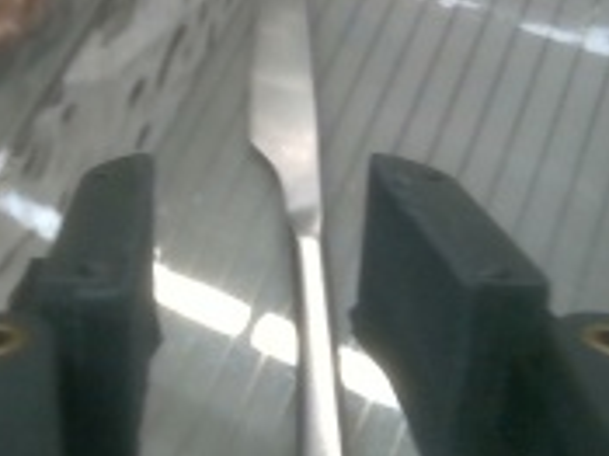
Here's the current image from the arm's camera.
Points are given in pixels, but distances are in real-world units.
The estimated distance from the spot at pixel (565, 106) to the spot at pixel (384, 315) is 17.2 cm.
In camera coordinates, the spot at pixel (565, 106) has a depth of 24.9 cm.
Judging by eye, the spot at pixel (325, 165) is 23.9 cm from the camera.
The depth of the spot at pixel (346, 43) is 25.5 cm.
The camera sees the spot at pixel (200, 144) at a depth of 24.0 cm.
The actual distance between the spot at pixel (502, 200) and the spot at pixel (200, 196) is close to 9.1 cm.
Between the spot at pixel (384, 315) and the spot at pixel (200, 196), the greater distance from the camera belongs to the spot at pixel (200, 196).
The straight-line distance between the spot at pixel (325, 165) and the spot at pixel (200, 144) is 4.0 cm.
